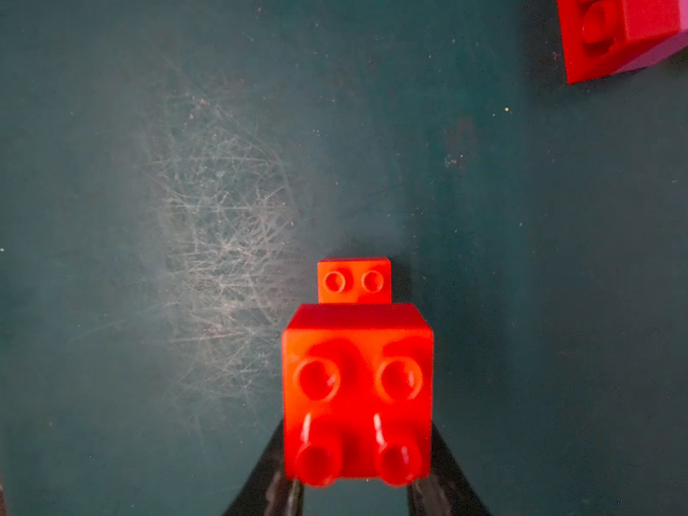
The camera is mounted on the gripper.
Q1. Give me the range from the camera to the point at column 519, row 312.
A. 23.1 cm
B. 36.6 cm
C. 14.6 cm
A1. C

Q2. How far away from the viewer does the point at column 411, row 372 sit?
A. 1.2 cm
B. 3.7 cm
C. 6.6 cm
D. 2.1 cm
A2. C

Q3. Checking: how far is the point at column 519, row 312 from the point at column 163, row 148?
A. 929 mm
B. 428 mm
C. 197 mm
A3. C

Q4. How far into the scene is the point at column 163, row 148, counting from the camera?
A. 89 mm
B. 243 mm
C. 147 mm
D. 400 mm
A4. C

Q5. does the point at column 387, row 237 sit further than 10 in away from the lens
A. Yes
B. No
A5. B

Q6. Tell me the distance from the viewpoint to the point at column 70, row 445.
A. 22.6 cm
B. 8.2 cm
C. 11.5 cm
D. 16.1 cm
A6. D

